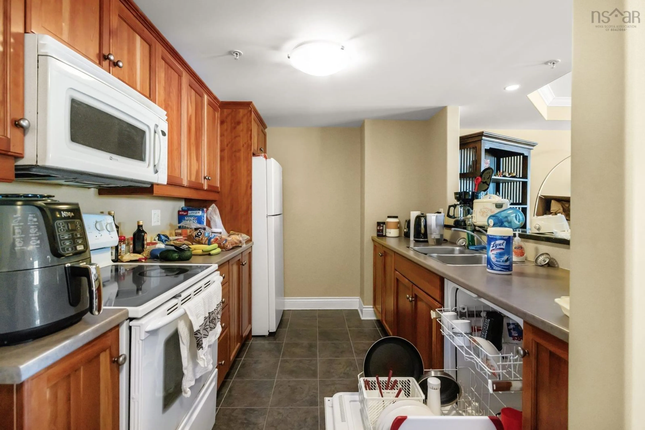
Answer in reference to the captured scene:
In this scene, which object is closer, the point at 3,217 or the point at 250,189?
the point at 3,217

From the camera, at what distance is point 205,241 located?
2287 mm

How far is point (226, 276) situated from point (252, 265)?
0.74 m

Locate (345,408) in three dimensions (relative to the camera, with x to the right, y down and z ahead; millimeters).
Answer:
(85, 727, 1104)

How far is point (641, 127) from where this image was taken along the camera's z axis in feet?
1.69

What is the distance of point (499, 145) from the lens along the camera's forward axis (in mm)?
3043

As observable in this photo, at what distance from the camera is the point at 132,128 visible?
4.49 ft

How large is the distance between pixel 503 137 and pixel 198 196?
302cm

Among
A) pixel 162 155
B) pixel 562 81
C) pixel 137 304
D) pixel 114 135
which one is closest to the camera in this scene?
pixel 137 304

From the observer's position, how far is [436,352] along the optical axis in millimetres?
1518

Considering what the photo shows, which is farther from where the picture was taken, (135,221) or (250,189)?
(250,189)

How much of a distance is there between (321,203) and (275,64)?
1.86 meters

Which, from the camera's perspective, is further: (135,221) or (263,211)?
(263,211)

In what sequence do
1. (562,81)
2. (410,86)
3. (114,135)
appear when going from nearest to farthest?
1. (114,135)
2. (410,86)
3. (562,81)

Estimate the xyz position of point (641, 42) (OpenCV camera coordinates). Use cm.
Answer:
(56, -30, 52)

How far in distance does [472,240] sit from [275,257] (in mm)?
1757

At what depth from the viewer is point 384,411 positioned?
96 cm

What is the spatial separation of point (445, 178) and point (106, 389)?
2933 mm

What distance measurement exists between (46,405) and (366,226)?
298cm

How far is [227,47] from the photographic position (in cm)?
188

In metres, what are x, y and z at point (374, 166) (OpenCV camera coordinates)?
(0.60, -0.56, 3.40)

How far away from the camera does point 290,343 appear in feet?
8.84

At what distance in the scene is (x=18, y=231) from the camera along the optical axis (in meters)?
0.69
